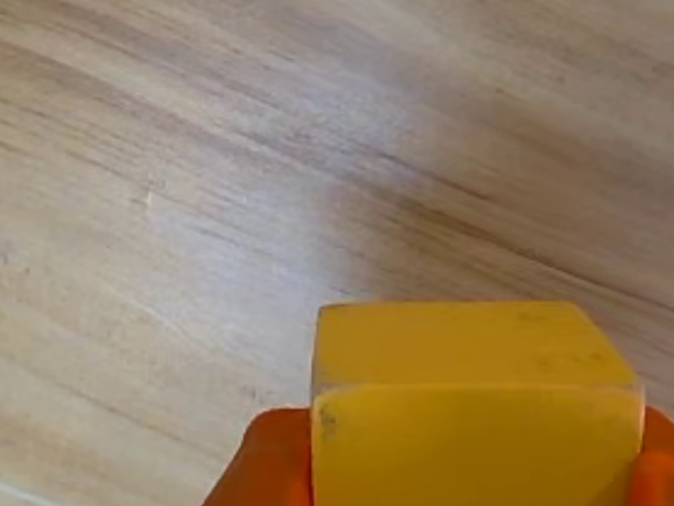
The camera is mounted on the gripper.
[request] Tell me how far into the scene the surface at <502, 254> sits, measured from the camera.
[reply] 19.2 cm
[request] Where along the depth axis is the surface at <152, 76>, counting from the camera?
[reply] 19.1 cm
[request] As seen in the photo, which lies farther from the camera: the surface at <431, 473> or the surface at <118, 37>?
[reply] the surface at <118, 37>
